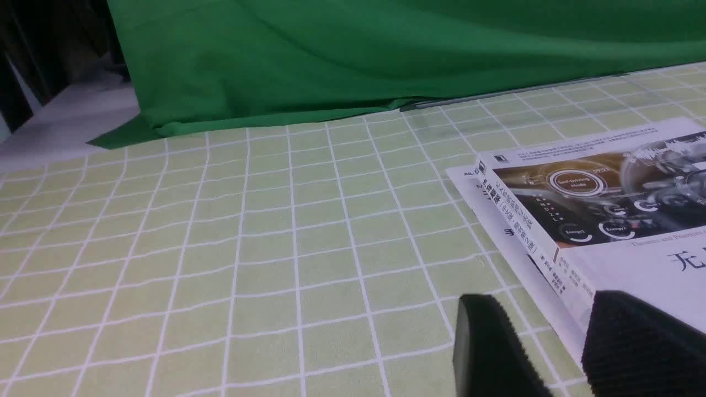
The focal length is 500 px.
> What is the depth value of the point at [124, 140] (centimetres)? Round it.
66 cm
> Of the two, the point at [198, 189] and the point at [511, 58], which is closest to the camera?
the point at [198, 189]
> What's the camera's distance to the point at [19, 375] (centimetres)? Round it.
33 cm
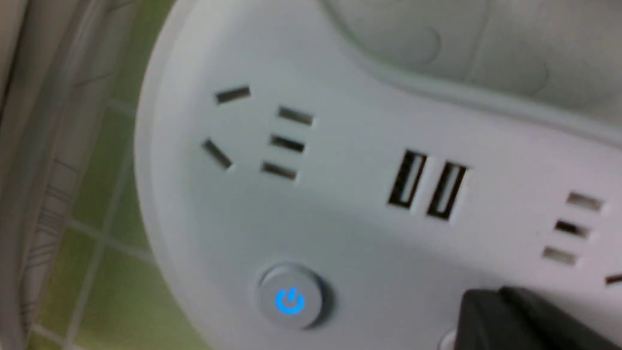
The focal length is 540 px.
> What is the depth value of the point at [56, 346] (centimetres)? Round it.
17 cm
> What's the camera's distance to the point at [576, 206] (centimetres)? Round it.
12 cm
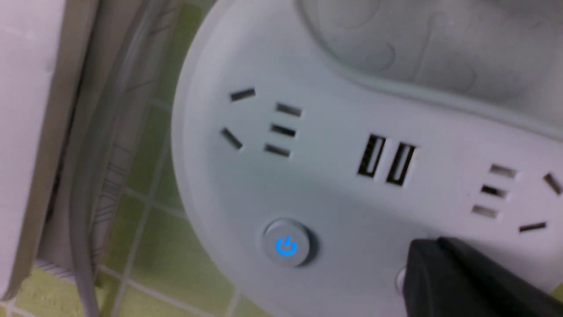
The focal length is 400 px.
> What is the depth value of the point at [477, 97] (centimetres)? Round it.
11 cm
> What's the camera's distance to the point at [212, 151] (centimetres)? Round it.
12 cm
